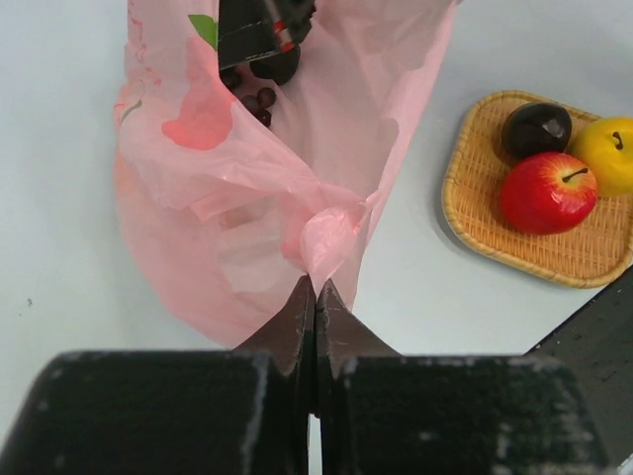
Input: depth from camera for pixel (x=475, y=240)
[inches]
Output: I'd say 15.5 inches.
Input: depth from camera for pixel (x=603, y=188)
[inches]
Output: I'd say 14.9 inches.
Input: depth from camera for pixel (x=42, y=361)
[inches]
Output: I'd say 14.4 inches.
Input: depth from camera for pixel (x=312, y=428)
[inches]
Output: I'd say 3.6 inches.
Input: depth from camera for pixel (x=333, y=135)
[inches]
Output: I'd say 14.5 inches.
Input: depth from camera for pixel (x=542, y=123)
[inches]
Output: I'd say 15.1 inches.
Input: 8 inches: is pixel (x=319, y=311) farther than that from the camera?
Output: No.
